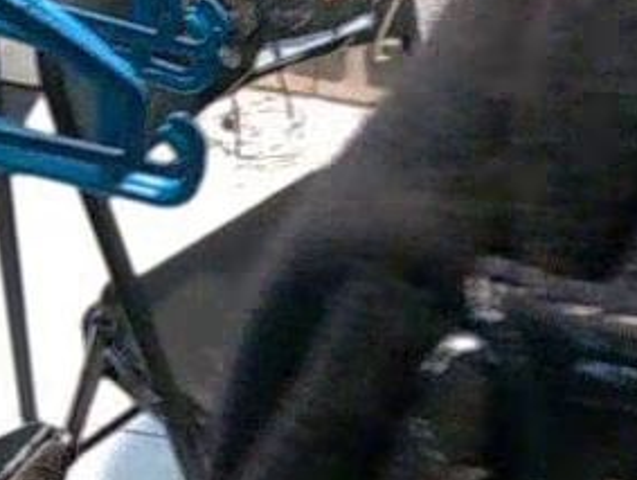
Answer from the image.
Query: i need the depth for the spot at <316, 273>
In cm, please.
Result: 8 cm.
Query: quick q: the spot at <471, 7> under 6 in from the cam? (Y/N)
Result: Y.
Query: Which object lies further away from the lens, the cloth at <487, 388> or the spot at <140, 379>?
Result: The spot at <140, 379>.
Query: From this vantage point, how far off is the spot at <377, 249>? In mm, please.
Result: 75 mm.
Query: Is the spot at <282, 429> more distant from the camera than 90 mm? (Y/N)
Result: N.
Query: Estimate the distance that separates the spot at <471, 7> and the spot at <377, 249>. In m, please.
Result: 0.02 m.
